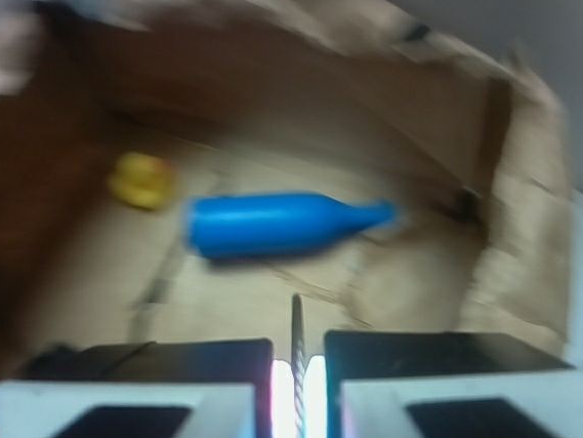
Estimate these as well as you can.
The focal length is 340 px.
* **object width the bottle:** 3 cm.
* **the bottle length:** 11 cm.
